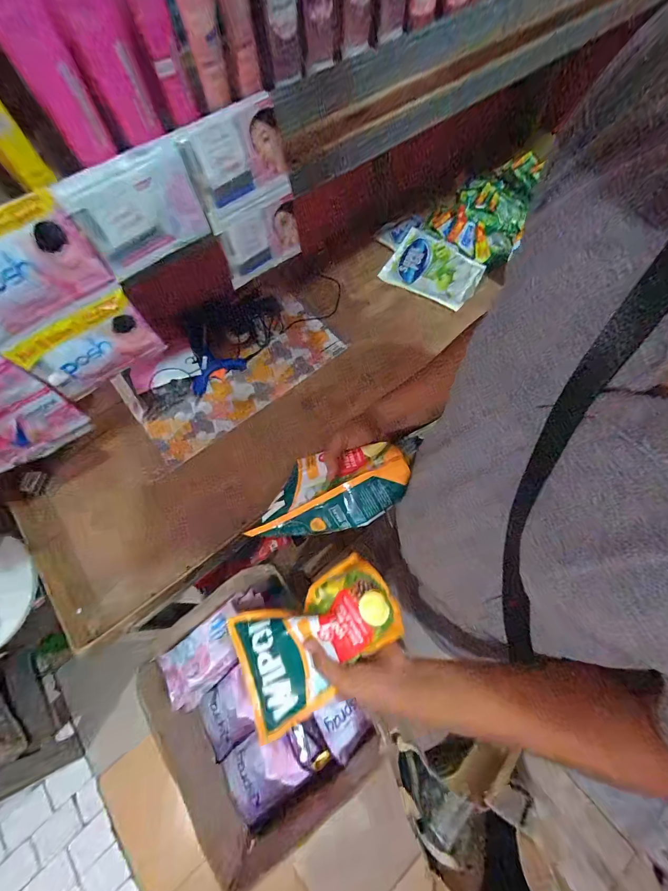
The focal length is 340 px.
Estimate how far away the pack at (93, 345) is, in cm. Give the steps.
Opposite edges: (28, 373), (138, 312)
Actual span: about 14.5 cm
Span in the image = sqrt((138 - 28)^2 + (373 - 312)^2) = 126 px
Depth = focal length * actual span / span in the image = 340 * 14.5 / 126 = 39.1 cm
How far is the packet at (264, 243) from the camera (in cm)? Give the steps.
Opposite edges: (225, 256), (299, 231)
Actual span: about 9.9 cm
Span in the image = sqrt((299 - 225)^2 + (256 - 231)^2) = 78 px
Depth = focal length * actual span / span in the image = 340 * 9.9 / 78 = 43.2 cm
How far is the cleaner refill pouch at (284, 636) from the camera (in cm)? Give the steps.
Opposite edges: (245, 685), (398, 604)
Actual span: about 22.5 cm
Span in the image = sqrt((398 - 245)^2 + (685 - 604)^2) = 173 px
Depth = focal length * actual span / span in the image = 340 * 22.5 / 173 = 44.2 cm
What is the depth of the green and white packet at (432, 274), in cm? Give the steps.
Opposite edges: (395, 250), (474, 294)
Actual span: about 22.8 cm
Span in the image = sqrt((474 - 395)^2 + (294 - 250)^2) = 90 px
Depth = focal length * actual span / span in the image = 340 * 22.8 / 90 = 86.1 cm
